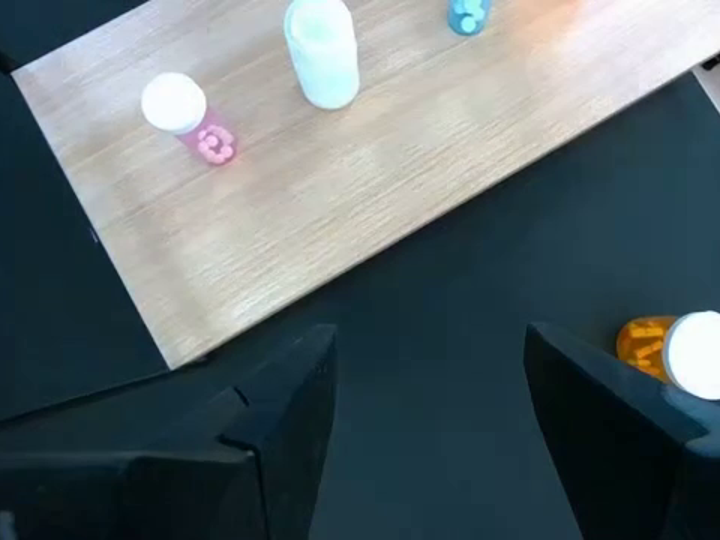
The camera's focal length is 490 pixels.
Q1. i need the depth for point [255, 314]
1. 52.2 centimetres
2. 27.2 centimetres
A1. 2

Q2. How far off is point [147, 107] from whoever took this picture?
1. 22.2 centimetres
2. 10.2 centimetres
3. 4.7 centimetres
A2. 1

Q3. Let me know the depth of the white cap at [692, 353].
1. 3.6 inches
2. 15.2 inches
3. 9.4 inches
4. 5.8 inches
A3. 3

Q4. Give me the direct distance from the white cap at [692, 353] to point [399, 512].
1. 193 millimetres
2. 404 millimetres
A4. 1

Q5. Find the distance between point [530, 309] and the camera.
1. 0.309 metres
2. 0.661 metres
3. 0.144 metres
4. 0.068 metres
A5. 1

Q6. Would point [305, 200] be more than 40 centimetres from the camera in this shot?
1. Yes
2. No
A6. 2

